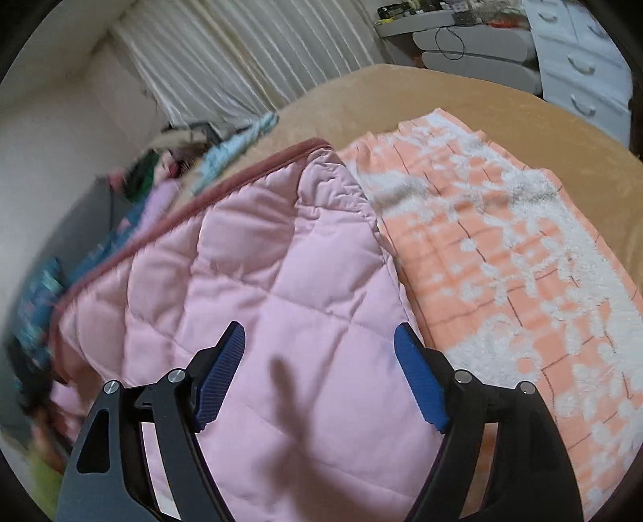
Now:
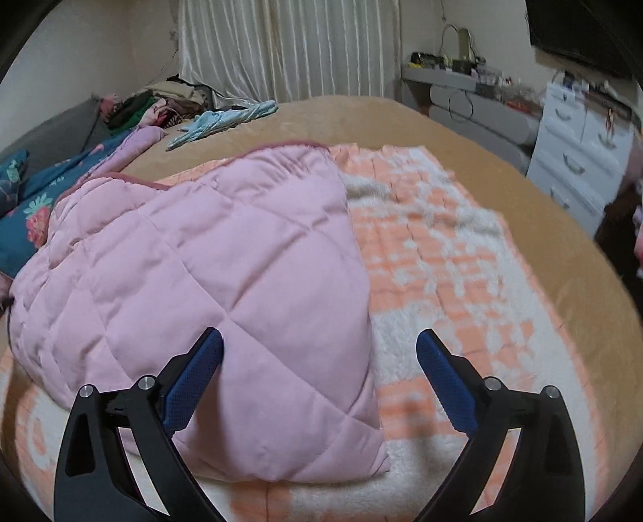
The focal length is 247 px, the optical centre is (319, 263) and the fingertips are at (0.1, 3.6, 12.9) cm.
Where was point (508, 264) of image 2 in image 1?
[573, 231]
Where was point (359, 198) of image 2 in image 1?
[398, 204]
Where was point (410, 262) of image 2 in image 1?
[474, 269]
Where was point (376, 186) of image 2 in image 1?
[410, 183]
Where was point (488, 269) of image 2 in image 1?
[555, 247]
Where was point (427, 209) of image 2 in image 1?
[473, 192]
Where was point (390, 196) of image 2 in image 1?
[429, 190]
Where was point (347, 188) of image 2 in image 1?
[378, 197]
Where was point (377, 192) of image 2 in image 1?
[415, 190]
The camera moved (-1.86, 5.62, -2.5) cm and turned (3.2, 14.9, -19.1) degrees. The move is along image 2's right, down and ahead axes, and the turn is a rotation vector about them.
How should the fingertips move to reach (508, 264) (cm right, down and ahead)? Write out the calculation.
In image 1: (573, 231)
Lens distortion: too large to triangulate
Depth by eye ≈ 23.1 cm
Right of the camera ≈ 22.6 cm
Down from the camera ≈ 0.1 cm
Offset = (right, down, depth) − fingertips = (22.6, 0.1, 23.1) − (0.1, 3.6, 12.9) = (22.5, -3.5, 10.2) cm
Would the fingertips close on that exact spot? no
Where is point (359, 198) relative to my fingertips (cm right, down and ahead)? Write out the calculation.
In image 1: (398, 204)
Lens distortion: small
With the camera's turn undone = (398, 204) rotated by (-3.2, -14.9, 19.1) degrees = (344, 238)
Parallax in y = 238 − 198 = 40 px
Pixels from centre = 238 − 263 = -25 px
Depth = (focal length × move down − pixels from centre × move ahead) ÷ parallax = (247 × 5.62 − (-25) × (-2.5)) ÷ 40 = (1388.14 − 62.5) ÷ 40 = 1325.64 ÷ 40 = 33.1 cm
Right of the camera ≈ 5.6 cm
Down from the camera ≈ -9.0 cm
Offset = (right, down, depth) − fingertips = (5.6, -9.0, 33.1) − (0.1, 3.6, 12.9) = (5.5, -12.6, 20.2) cm
Would the fingertips close on that exact spot? no
